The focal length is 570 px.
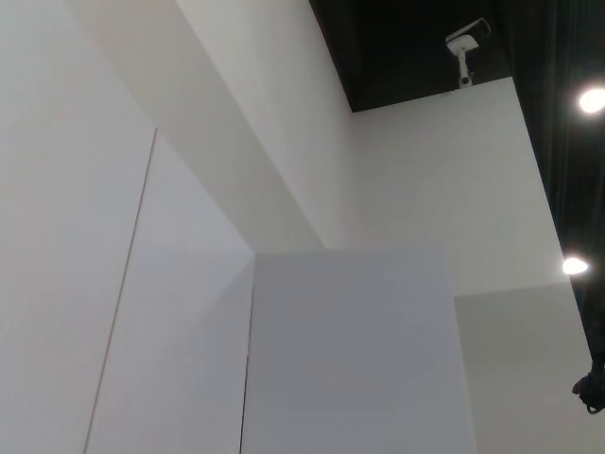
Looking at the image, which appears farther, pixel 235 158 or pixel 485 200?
pixel 485 200

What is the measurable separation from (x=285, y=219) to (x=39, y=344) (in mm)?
1014

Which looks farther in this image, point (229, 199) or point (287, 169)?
point (287, 169)

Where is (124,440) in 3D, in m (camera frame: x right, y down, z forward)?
(-0.208, 0.255, 0.702)

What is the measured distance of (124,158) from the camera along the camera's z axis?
0.806 m

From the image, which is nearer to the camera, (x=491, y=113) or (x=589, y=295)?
(x=491, y=113)

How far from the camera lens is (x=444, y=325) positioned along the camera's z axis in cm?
104.6

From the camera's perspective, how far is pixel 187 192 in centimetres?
97.7

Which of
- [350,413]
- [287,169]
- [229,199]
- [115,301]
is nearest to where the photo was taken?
[115,301]

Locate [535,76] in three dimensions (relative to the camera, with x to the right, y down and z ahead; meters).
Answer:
(1.446, -0.930, 3.517)

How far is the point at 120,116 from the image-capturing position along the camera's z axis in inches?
32.14

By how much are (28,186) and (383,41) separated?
2150 millimetres

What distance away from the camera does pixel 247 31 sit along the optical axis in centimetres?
155.7

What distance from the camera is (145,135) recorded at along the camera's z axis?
2.859 ft

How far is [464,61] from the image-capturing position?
2556mm

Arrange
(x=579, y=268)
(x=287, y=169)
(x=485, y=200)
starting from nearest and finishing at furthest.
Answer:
(x=287, y=169) → (x=485, y=200) → (x=579, y=268)

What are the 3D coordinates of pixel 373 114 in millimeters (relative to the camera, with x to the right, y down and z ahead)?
(363, -539, 2704)

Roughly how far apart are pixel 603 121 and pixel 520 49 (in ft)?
2.877

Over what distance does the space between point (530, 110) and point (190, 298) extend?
11.007 feet

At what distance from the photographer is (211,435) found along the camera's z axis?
2.986 feet

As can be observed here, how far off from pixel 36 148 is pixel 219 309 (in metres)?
0.459

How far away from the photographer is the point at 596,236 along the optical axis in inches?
180.60

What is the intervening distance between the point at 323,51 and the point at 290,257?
1.470 meters
